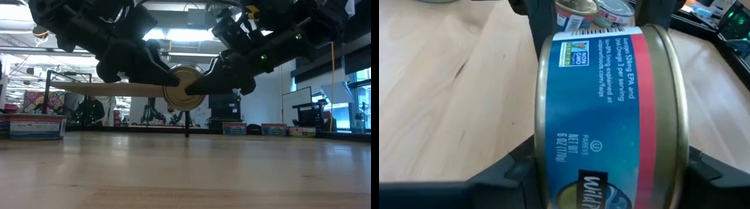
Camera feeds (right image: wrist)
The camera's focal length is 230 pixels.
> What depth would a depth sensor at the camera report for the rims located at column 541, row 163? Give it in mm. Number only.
78
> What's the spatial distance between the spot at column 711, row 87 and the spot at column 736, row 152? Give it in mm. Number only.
135
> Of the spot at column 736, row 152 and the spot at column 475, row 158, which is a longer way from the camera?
spot at column 736, row 152
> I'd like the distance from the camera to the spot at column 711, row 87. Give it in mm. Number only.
380
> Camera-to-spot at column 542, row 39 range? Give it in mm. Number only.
118
